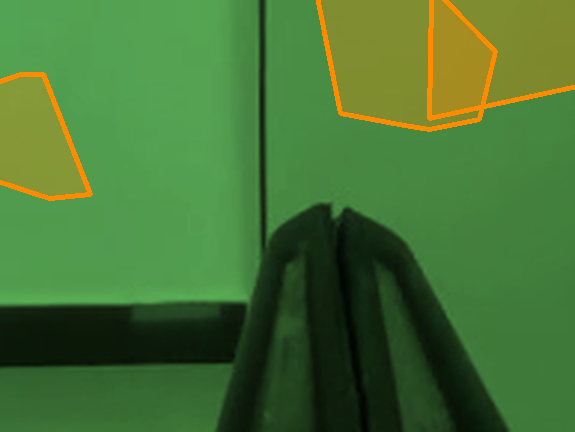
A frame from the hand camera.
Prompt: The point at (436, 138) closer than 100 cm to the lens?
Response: Yes

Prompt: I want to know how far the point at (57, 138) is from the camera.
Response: About 71.2 cm

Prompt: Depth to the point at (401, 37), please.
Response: About 44.1 cm

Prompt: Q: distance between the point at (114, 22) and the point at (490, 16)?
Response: About 31.5 cm

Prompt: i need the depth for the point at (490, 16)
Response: About 44.0 cm

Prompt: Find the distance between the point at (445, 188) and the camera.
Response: About 48.6 cm

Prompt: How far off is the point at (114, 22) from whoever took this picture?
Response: About 67.3 cm

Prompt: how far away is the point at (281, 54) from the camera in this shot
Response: About 44.0 cm

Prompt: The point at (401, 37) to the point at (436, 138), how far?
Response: About 5.6 cm

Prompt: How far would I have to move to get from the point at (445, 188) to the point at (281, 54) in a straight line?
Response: About 11.0 cm

